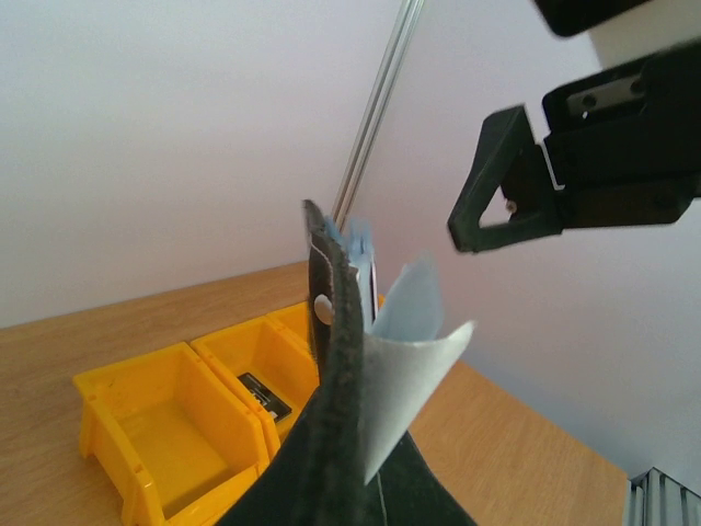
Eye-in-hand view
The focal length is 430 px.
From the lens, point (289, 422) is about five hundred thirty-five millimetres away.
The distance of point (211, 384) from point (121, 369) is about ninety-one millimetres.
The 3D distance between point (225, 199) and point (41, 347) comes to three hundred twenty-eight millimetres.
